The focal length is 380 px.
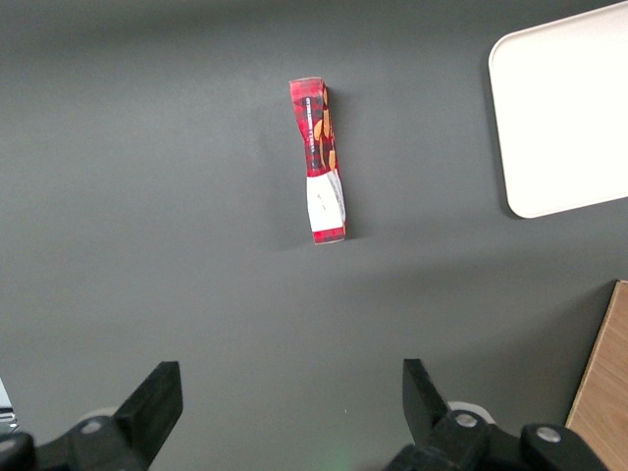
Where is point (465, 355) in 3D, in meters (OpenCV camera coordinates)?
(0.254, 0.197, 0.647)

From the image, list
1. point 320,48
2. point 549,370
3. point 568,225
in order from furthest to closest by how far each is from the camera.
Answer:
1. point 549,370
2. point 568,225
3. point 320,48

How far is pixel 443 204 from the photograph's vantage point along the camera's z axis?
0.589m

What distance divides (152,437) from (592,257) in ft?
2.235

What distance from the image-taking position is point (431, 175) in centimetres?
58.0

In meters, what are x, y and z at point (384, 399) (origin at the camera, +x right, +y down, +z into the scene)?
(0.120, 0.284, 0.675)

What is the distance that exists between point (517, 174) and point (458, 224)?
113mm

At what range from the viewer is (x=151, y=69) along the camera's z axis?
566mm

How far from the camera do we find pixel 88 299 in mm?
661

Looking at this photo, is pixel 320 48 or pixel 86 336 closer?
pixel 320 48

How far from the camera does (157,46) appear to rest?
558 mm

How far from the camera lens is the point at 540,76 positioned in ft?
1.764

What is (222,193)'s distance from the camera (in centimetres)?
60.4

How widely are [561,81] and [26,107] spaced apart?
801mm

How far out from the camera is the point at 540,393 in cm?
65.8

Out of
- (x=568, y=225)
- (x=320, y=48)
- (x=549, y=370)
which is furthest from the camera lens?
(x=549, y=370)

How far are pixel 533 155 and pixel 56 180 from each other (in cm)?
74.7

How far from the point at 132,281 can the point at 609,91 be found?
78.9cm

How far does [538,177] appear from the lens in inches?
22.49

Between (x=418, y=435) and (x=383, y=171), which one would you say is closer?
(x=418, y=435)

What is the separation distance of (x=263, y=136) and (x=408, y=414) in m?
0.511

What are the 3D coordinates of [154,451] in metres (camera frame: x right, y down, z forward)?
(-0.053, 0.069, 0.123)

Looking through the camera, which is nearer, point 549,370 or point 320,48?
point 320,48
